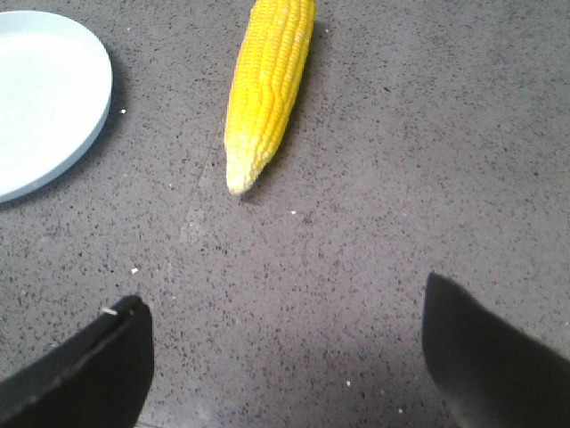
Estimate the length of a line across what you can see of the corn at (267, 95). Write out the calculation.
Actual size ≈ 4.6 cm
Endpoints: (231, 86), (293, 102)
Apparent size = √((293 − 231)² + (102 − 86)²) = 64 px
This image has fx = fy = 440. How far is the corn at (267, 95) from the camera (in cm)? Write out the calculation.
Depth = focal length × actual size ÷ apparent size = 440 × 4.6 ÷ 64 = 31.6 cm
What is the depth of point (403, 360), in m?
0.261
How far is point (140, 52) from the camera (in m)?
0.377
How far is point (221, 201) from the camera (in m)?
0.311
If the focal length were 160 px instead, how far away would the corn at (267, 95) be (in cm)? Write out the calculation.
Depth = focal length × actual size ÷ apparent size = 160 × 4.6 ÷ 64 = 11.5 cm
